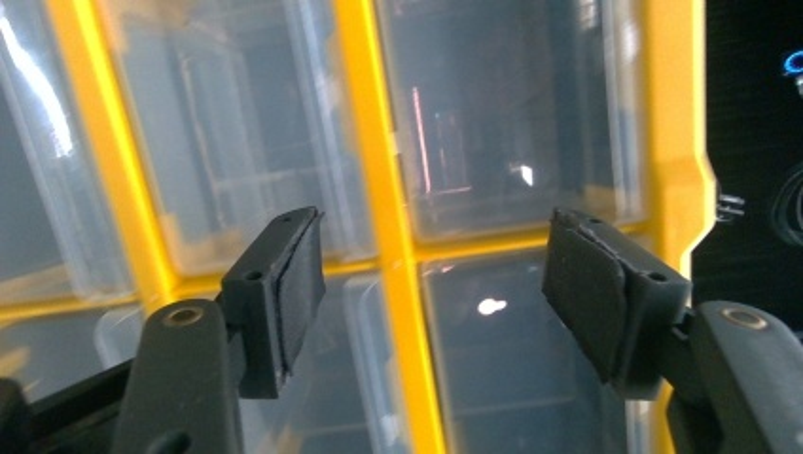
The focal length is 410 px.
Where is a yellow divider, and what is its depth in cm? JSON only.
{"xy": [379, 142], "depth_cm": 14.3}
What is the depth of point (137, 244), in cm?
15.0
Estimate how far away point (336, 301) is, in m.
0.15
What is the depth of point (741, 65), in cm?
173.7
